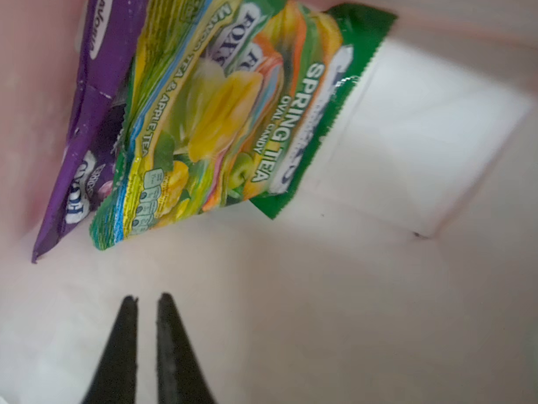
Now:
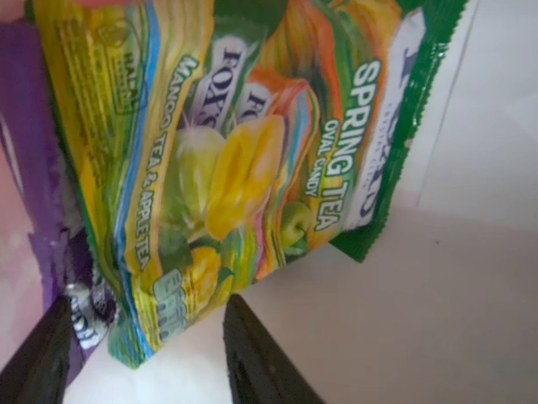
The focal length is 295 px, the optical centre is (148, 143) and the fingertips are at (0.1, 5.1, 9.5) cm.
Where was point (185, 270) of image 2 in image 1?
[166, 173]
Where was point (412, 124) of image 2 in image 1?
[327, 125]
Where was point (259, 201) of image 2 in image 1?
[226, 141]
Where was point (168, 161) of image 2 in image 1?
[186, 78]
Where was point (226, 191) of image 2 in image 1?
[212, 120]
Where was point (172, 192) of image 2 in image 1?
[180, 104]
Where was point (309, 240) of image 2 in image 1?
[245, 189]
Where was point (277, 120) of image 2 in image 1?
[259, 78]
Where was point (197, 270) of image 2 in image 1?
[173, 177]
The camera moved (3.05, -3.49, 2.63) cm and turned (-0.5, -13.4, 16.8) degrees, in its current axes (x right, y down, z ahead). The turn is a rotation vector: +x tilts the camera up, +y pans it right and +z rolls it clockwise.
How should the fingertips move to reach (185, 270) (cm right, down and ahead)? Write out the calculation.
Match in image 1: (166, 173)
Lens distortion: small
Corrected for the turn = (166, 173) rotated by (0.5, 13.4, -16.8) degrees = (245, 155)
Parallax in y = 155 - 270 = -115 px
Pixels from centre = 155 - 143 = 12 px
Depth = (focal length * move down - pixels from centre * move ahead) / parallax = (295 * (-3.49) - 12 * 2.63) / (-115) = (-1029.55 - 31.56) / (-115) = -1061.11 / (-115) = 9.2 cm
Right of the camera ≈ 1.2 cm
Down from the camera ≈ 3.7 cm
Offset = (right, down, depth) - fingertips = (1.2, 3.7, 9.2) - (0.1, 5.1, 9.5) = (1.1, -1.4, -0.3) cm
Between the fingers? maybe
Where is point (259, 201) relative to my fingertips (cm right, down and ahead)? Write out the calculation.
Match in image 1: (226, 141)
Lens distortion: small
Corrected for the turn = (226, 141) rotated by (0.5, 13.4, -16.8) degrees = (300, 103)
Parallax in y = 103 - 201 = -98 px
Pixels from centre = 103 - 143 = -40 px
Depth = (focal length * move down - pixels from centre * move ahead) / parallax = (295 * (-3.49) - (-40) * 2.63) / (-98) = (-1029.55 - (-105.2)) / (-98) = -924.35 / (-98) = 9.4 cm
Right of the camera ≈ 3.6 cm
Down from the camera ≈ 1.7 cm
Offset = (right, down, depth) - fingertips = (3.6, 1.7, 9.4) - (0.1, 5.1, 9.5) = (3.5, -3.4, -0.1) cm
Between the fingers? no
